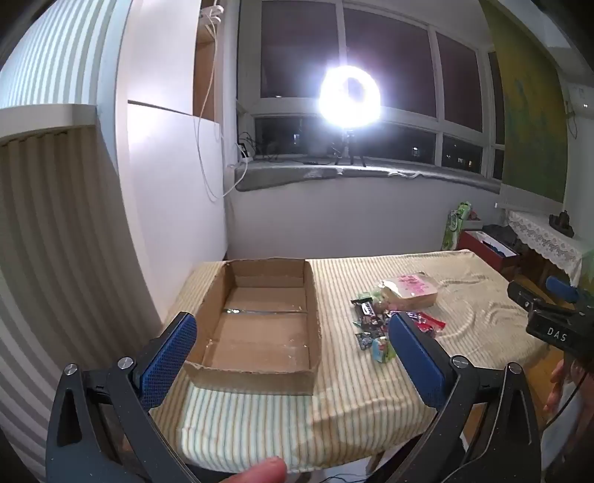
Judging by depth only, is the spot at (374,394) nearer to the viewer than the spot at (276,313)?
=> Yes
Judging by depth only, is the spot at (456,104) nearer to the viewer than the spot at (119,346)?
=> No
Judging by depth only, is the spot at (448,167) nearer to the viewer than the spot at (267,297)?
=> No
